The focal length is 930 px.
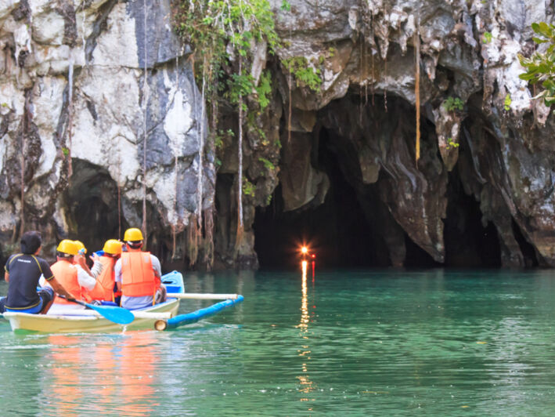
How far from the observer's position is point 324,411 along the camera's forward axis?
674 cm

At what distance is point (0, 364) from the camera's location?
9.09 meters

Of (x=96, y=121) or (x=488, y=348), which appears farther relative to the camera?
(x=96, y=121)

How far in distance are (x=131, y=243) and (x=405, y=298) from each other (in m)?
7.06

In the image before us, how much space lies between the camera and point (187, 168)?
26.8 meters

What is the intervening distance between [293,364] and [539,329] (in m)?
4.51

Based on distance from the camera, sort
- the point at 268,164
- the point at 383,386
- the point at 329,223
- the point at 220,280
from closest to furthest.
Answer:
the point at 383,386 < the point at 220,280 < the point at 268,164 < the point at 329,223

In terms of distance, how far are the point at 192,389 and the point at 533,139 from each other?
883 inches

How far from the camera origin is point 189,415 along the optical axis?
6.58 m

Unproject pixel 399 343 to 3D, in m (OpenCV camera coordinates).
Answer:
(1.40, 1.55, 10.77)

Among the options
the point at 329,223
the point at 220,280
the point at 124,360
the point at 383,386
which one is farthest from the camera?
the point at 329,223

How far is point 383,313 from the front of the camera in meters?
14.8

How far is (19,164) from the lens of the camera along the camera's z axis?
25.4 m

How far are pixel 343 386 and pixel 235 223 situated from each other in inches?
958

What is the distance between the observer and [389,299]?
58.8ft

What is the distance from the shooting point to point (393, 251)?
38.0 meters

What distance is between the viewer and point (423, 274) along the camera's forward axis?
2815 centimetres

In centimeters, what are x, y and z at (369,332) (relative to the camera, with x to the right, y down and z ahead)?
(118, 158, 1194)

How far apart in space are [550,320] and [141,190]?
1560 centimetres

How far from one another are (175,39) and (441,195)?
11.9m

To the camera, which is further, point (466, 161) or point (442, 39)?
point (466, 161)

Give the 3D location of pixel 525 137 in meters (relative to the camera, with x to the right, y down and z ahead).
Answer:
(7.36, -2.10, 27.91)

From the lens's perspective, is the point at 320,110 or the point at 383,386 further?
the point at 320,110
